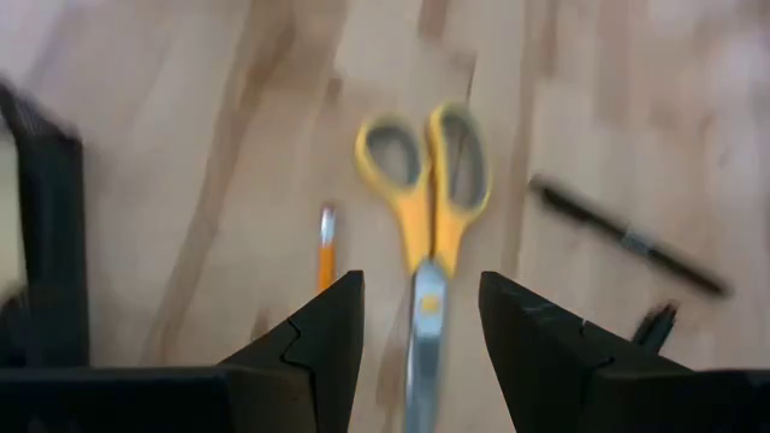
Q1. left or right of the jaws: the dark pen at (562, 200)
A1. Right.

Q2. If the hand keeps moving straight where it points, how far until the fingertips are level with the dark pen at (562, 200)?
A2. 0.125 metres.

